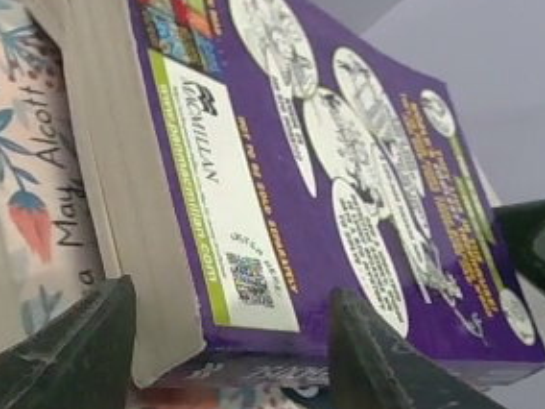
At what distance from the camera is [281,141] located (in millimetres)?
202

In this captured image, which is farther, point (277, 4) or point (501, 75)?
point (501, 75)

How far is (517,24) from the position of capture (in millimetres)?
798

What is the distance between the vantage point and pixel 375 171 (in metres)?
0.247

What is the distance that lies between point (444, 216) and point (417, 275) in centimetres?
4.9

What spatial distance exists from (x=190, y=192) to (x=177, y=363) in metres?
0.035

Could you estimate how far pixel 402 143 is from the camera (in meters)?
0.277

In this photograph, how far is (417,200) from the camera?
264mm

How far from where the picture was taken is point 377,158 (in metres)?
0.254

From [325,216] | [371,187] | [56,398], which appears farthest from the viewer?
[371,187]

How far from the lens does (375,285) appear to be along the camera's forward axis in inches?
8.17

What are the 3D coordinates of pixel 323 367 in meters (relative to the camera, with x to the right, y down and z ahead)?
(0.012, 0.039, 0.178)

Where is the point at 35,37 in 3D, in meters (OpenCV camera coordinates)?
(-0.063, -0.044, 0.198)

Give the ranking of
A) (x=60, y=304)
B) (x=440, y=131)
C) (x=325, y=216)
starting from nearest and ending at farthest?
1. (x=60, y=304)
2. (x=325, y=216)
3. (x=440, y=131)

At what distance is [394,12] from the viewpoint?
34.41 inches

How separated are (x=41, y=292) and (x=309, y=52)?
0.126 metres

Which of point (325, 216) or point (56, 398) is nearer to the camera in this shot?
point (56, 398)

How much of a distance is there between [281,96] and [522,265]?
0.523 ft

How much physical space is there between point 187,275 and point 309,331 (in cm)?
3.7

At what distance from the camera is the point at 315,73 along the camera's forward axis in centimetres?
24.1

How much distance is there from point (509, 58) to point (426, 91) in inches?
20.75

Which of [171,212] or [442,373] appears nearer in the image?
[442,373]

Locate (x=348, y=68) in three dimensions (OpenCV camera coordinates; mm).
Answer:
(27, -48, 268)
